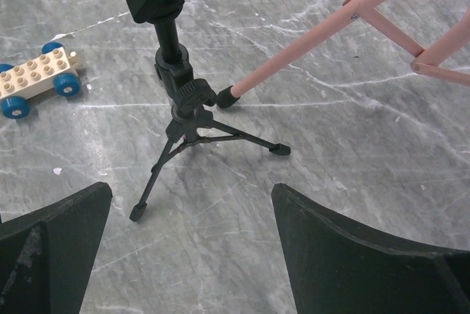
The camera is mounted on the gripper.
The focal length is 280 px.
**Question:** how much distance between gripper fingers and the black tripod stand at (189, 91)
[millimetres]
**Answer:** 71 millimetres.

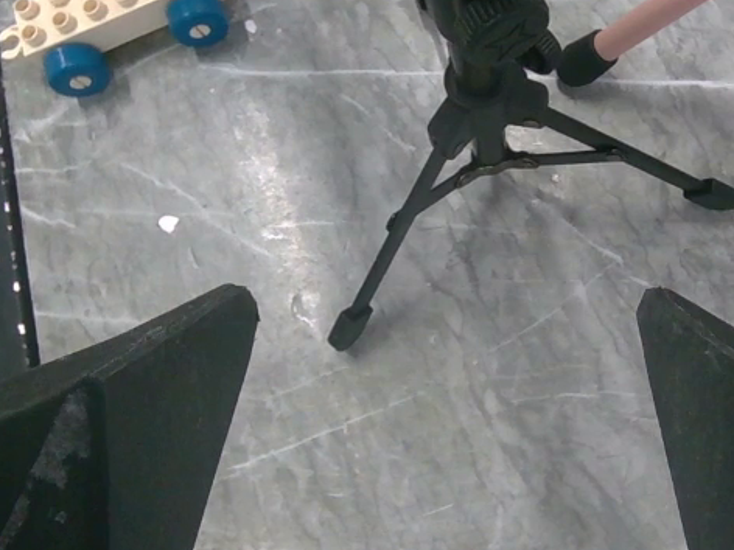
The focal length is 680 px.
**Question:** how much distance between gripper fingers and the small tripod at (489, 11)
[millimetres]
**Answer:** 71 millimetres.

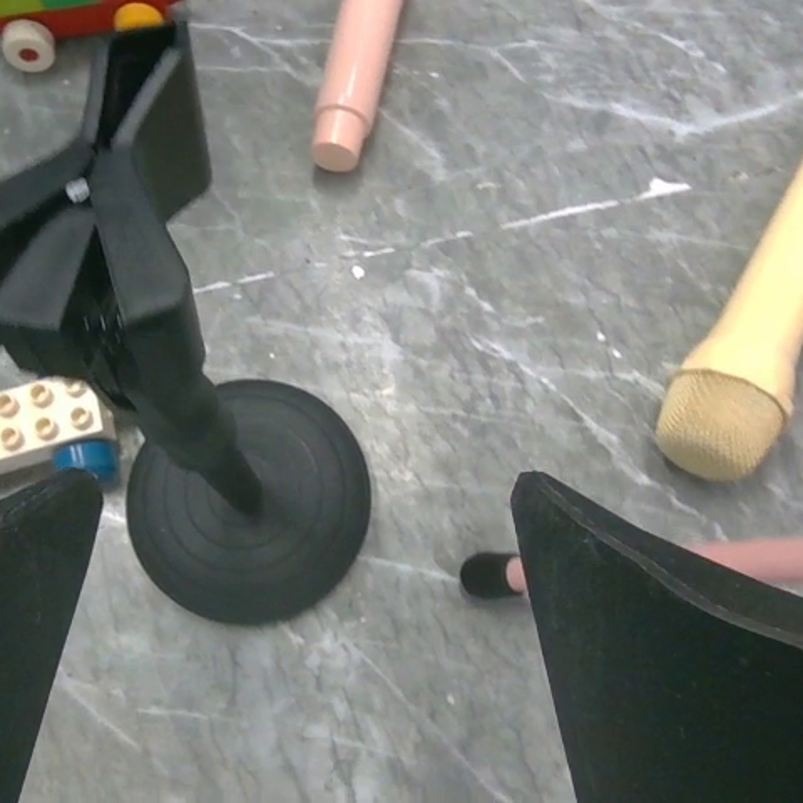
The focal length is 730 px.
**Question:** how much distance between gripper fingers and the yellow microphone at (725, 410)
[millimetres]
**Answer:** 215 millimetres.

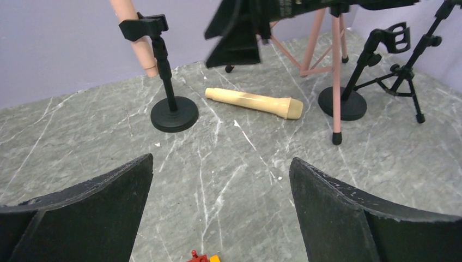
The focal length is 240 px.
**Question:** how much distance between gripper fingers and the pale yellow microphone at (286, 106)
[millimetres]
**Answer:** 399 millimetres.

